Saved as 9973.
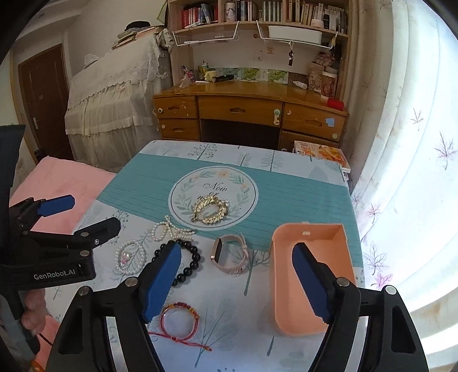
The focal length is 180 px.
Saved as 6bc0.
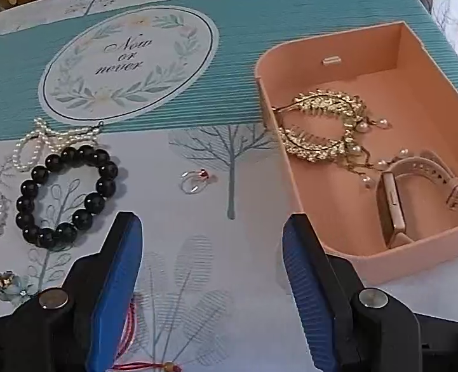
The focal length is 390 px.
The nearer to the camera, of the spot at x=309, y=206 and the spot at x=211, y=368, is the spot at x=211, y=368.
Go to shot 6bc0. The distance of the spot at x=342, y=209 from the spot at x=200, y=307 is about eleven centimetres.
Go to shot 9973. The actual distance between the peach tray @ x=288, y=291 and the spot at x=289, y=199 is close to twenty-one centimetres.
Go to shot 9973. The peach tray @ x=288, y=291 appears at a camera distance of twenty-four centimetres.
